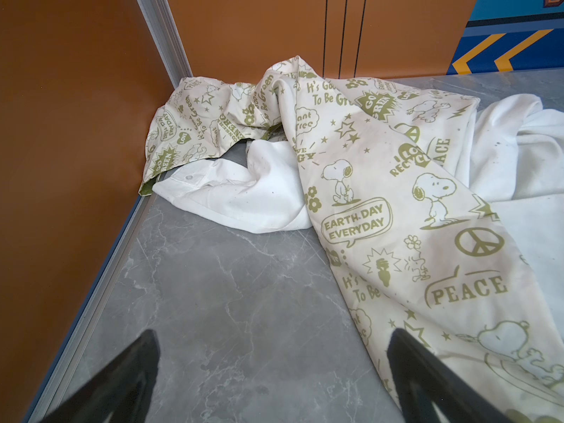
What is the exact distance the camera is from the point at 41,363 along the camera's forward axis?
10.78 inches

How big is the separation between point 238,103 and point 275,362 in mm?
347

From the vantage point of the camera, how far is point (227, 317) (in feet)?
0.880

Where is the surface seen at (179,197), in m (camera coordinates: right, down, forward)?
(-0.156, -0.019, 0.356)

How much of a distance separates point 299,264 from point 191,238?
6.18 inches

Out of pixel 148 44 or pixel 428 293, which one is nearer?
pixel 428 293

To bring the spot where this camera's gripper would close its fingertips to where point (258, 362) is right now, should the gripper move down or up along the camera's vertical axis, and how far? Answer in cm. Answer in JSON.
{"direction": "down", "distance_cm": 9.3}

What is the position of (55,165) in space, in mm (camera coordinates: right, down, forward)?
(-284, -54, 289)

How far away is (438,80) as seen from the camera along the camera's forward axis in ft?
1.642

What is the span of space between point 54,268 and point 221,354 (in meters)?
0.234

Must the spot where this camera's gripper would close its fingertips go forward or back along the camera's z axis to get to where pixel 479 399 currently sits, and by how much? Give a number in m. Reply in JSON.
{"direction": "back", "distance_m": 0.031}

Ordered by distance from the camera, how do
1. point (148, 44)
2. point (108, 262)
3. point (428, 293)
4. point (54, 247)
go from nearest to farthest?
point (428, 293) < point (54, 247) < point (108, 262) < point (148, 44)

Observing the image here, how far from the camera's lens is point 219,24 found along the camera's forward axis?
0.500 m

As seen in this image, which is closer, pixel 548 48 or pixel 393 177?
pixel 393 177

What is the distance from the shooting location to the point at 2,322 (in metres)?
0.237

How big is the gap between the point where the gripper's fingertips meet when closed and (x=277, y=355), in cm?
17.2

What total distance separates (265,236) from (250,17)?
1.457 ft

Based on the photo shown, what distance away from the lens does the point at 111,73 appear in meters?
0.376

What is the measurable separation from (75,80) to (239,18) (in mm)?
335

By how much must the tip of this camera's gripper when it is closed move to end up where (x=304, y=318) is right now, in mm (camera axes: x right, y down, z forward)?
(26, 60, 166)

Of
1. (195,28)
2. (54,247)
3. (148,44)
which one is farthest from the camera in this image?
(195,28)

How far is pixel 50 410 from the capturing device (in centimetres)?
24.8

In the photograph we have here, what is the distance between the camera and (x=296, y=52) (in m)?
0.531

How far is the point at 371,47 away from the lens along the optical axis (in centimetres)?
51.5

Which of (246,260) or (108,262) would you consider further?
(108,262)

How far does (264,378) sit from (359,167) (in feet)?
0.738

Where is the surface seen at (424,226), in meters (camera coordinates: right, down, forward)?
(0.138, 0.013, 0.232)
